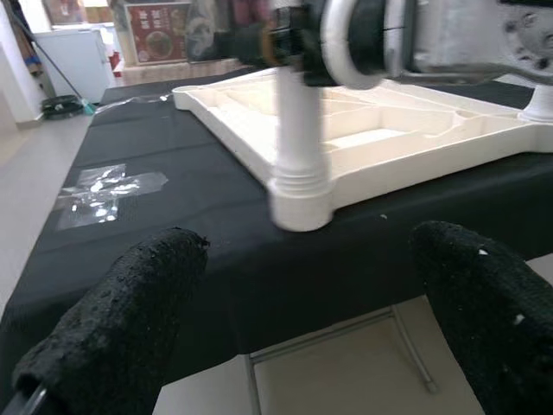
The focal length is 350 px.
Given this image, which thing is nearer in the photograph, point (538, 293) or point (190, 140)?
point (538, 293)

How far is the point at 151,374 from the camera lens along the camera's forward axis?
0.229ft

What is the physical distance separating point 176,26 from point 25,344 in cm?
123.0

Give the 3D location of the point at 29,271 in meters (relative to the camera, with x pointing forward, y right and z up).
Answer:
(0.286, -0.206, -0.054)

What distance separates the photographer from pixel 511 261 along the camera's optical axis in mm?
70

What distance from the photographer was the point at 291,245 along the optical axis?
0.303 metres

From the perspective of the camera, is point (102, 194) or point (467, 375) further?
point (102, 194)

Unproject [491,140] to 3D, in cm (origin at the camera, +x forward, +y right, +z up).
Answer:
(36.9, 22.6, 7.1)

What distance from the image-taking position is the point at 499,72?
0.170 meters

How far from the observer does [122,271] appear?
0.069 m

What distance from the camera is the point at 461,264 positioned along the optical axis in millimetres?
77

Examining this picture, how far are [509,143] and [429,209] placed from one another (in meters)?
0.146

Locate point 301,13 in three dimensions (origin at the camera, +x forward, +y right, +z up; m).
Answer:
(0.206, 0.014, 0.115)

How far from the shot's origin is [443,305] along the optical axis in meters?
0.084

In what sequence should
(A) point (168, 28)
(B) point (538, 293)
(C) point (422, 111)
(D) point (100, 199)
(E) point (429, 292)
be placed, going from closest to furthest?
(B) point (538, 293), (E) point (429, 292), (D) point (100, 199), (C) point (422, 111), (A) point (168, 28)

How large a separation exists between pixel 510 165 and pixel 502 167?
0.011 meters

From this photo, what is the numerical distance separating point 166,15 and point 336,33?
1.229 meters

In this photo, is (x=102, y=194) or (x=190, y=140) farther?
(x=190, y=140)

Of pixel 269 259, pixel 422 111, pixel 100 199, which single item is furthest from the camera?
pixel 422 111

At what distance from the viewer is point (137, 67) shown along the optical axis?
4.028ft

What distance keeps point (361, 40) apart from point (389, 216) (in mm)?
175

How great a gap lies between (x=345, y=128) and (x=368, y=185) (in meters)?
0.201

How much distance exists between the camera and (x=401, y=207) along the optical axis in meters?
0.327
